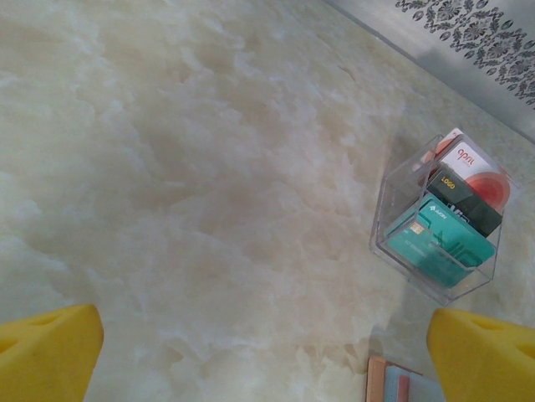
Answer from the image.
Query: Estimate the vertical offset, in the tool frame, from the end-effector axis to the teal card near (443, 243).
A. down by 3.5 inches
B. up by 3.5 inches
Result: A.
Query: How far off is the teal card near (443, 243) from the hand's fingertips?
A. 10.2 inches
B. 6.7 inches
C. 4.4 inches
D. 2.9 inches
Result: A.
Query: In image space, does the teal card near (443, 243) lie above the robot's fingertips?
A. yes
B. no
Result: A.
